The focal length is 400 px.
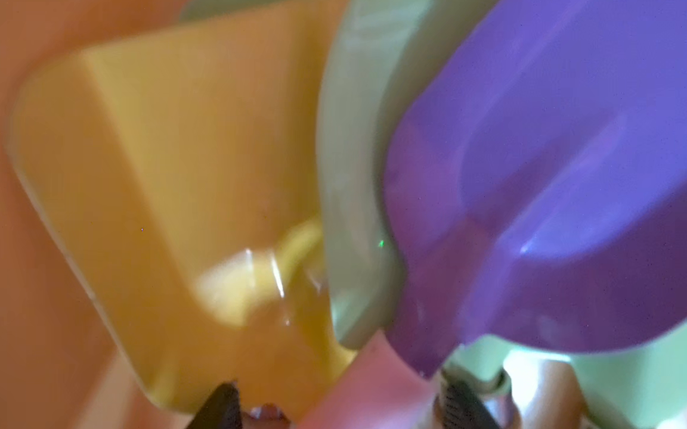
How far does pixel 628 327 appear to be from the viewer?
0.083 metres

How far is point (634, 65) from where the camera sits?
0.067 metres

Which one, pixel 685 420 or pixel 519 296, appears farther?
pixel 685 420

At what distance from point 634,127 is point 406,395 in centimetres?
6.6

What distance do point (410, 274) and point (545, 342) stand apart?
0.030 meters

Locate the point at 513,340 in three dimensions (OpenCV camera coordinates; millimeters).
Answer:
(36, 24, 87)

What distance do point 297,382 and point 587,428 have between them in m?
0.069

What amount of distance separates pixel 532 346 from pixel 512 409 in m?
0.027

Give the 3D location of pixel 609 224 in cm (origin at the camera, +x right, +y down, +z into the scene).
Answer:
(5.3, 0.2, 8.2)

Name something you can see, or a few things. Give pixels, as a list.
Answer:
- yellow shovel (180,176)
- purple shovel (625,140)

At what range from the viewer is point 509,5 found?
0.069 meters

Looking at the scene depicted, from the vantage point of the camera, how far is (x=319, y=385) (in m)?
0.103

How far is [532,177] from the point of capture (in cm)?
7.9

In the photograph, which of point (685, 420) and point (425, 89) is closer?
point (425, 89)

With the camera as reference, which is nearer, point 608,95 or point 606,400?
point 608,95

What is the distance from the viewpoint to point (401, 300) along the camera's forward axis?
9.1 centimetres

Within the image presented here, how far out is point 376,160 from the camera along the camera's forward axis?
0.286 feet

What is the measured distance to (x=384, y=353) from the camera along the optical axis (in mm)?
90
